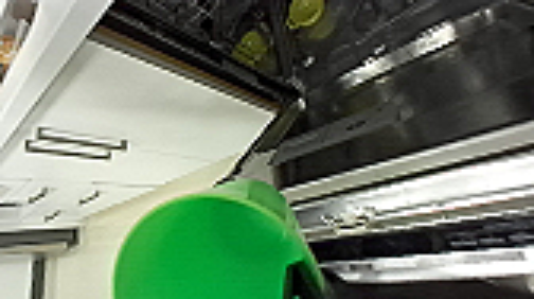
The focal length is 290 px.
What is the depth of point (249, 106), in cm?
91.2
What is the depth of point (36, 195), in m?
1.40
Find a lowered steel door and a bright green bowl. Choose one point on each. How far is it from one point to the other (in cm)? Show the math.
Lowered steel door: pixel (449, 192), depth ≈ 25.3 cm
Bright green bowl: pixel (201, 246), depth ≈ 17.7 cm
Difference in the image plane ≈ 20.3 cm
Depth difference = 25.3 − 17.7 = 7.6 cm
Straight-line distance = √(difference in the image plane² + depth difference²) = √(20.3² + 7.6²) = 21.7 cm
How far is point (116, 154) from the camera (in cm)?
110.9
